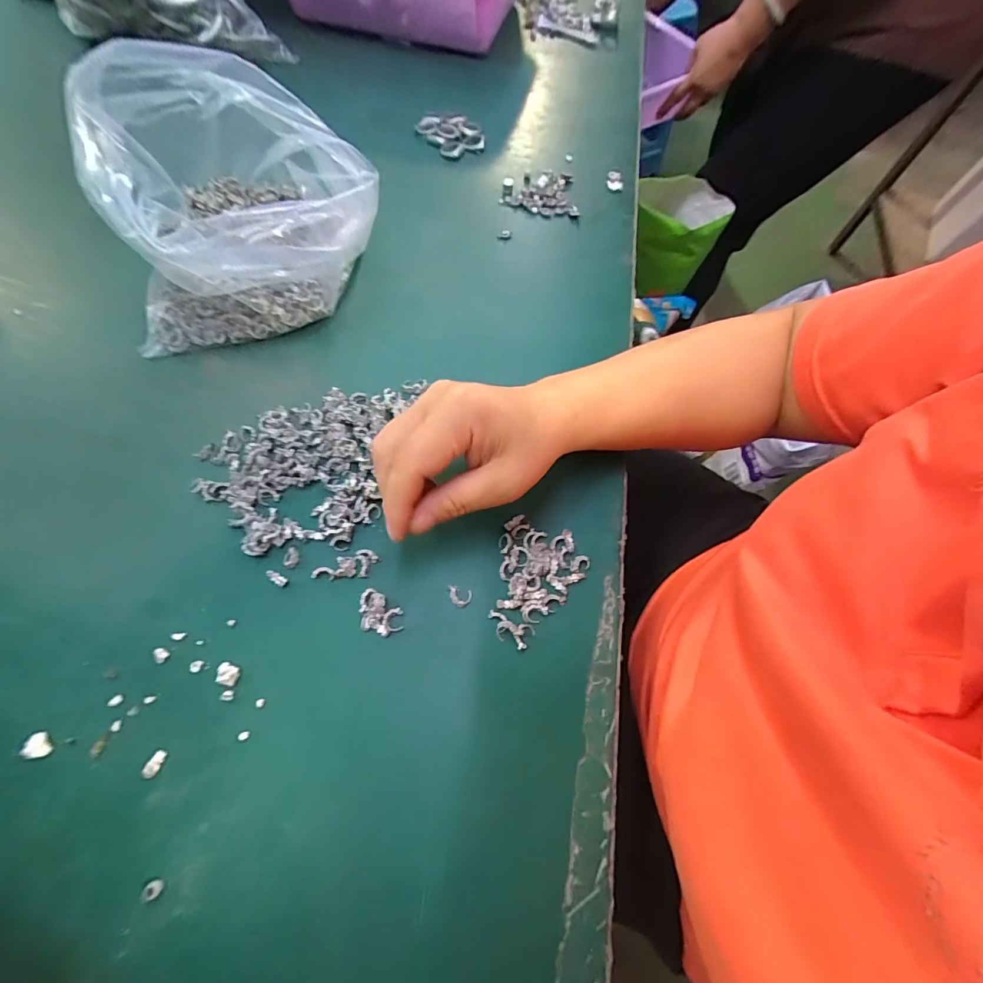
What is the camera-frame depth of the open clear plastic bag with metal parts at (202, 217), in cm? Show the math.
Opposite edges: (173, 42), (173, 356)
True size parallel to the image plane ≈ 21.5 cm
Apparent size = 356 - 42 = 314 px
Focal length ≈ 440 px
Distance from the camera = focal length × true size / apparent size = 440 × 21.5 / 314 = 30.1 cm
